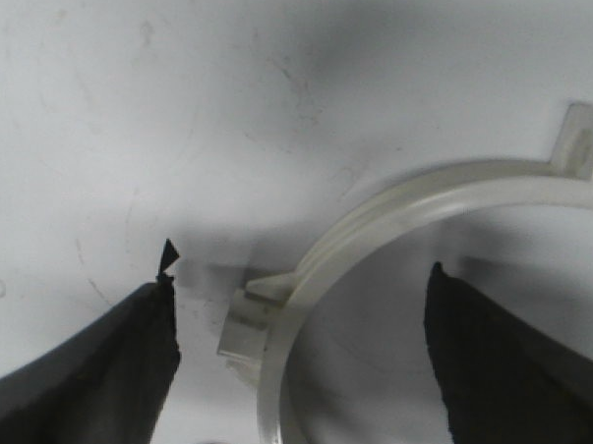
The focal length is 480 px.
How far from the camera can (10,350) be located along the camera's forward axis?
0.473ft

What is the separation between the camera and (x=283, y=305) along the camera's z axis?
0.128m

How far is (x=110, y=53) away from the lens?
120 mm

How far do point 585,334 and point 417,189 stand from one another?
0.062 metres

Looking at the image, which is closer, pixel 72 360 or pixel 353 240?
pixel 72 360

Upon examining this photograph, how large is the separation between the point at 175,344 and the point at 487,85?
0.099 m

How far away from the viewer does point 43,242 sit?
0.441 ft

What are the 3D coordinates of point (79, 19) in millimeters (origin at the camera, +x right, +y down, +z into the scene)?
(-54, -50, 118)

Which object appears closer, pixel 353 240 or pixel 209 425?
pixel 353 240

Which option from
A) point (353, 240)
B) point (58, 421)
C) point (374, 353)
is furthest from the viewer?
point (374, 353)

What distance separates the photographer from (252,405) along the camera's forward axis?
5.67 inches

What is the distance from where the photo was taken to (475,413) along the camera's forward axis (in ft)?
0.319

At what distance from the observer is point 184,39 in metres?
0.118

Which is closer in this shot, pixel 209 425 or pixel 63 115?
pixel 63 115

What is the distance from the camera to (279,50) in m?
0.117

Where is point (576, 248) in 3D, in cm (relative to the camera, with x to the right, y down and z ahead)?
(7.2, 0.7, 12.5)

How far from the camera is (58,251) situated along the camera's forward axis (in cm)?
13.5

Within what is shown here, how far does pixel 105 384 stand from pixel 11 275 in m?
0.074

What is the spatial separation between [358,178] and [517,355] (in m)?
0.057

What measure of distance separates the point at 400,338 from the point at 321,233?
37mm

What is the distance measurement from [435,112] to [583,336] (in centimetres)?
7.3

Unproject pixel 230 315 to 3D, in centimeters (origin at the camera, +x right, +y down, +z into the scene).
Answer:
(-1.7, 2.5, 12.9)

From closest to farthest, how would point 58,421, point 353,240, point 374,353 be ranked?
point 58,421 → point 353,240 → point 374,353
